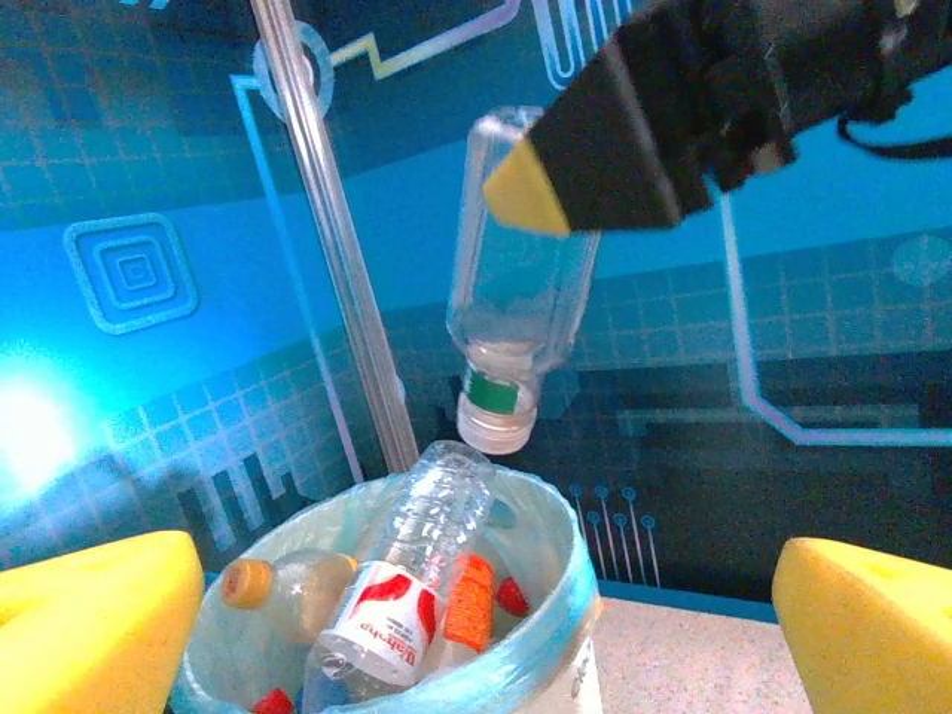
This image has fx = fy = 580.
the orange cap located at (246, 586) broader than 4.2 cm
Options: Yes | No
No
Find the distance between the bottle located at (368, 655) and the camera.
Options: 61.2 cm | 17.7 cm | 113.8 cm | 32.9 cm
32.9 cm
How far is the orange cap located at (246, 586) from where the picture was taken?
Options: 7.8 cm | 16.9 cm | 36.8 cm | 79.9 cm
36.8 cm
